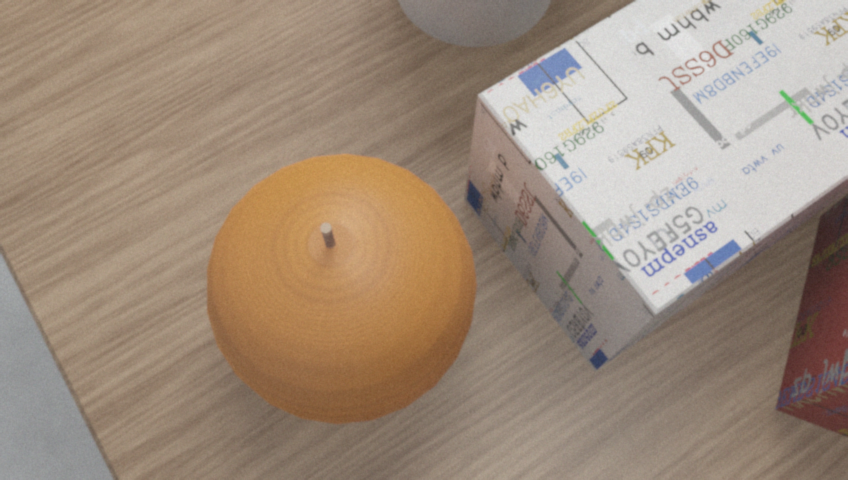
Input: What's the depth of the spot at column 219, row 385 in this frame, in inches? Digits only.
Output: 9.5
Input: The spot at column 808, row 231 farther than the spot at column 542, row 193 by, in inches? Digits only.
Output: 2.4
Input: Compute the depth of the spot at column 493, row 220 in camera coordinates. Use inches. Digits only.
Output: 9.7
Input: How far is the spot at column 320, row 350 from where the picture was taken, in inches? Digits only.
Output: 7.2
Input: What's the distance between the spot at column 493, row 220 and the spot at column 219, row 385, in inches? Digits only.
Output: 3.9
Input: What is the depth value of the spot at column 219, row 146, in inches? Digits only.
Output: 10.6
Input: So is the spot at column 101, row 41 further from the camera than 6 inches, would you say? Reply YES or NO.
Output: YES
